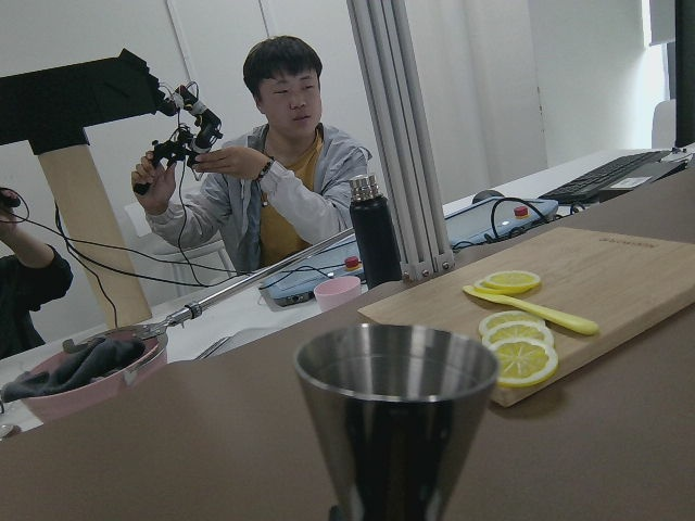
Between the spot at (317, 456) and the spot at (521, 38), the one lying at greater depth is the spot at (521, 38).
The actual distance between the spot at (678, 429) and the spot at (405, 317) is close to 26.3 cm.
The Euclidean distance from the spot at (70, 205) to the spot at (521, 38) measures 207.0 cm.
The estimated depth of the spot at (678, 429) from the camera is 31.8 cm.
The distance from the spot at (33, 462) to the spot at (54, 147) is 74.6 cm.
Between the spot at (70, 205) and the spot at (405, 317), the one that lies farther from the camera is the spot at (70, 205).
